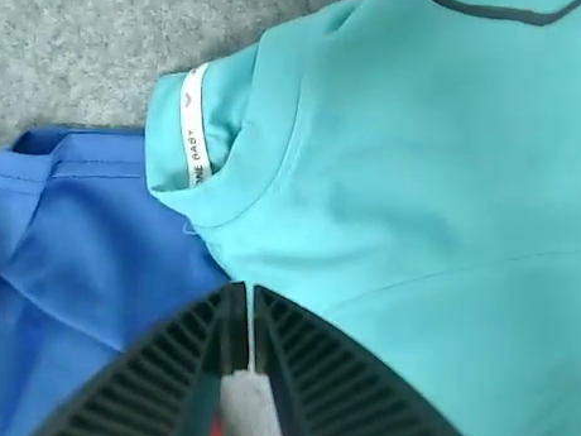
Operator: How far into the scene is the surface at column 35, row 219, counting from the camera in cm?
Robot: Approximately 23.0 cm.
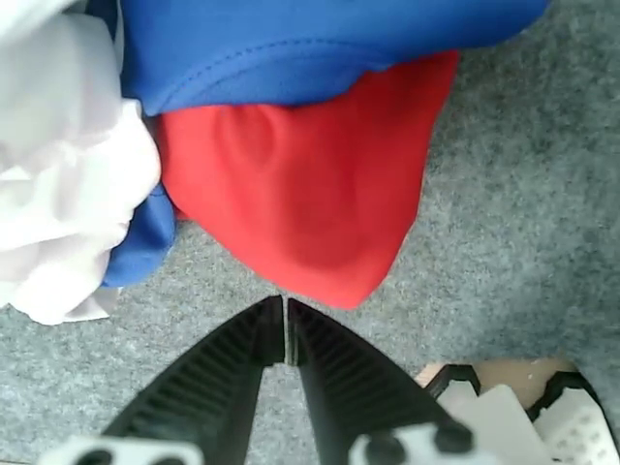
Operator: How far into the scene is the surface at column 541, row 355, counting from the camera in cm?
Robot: Approximately 21.3 cm.
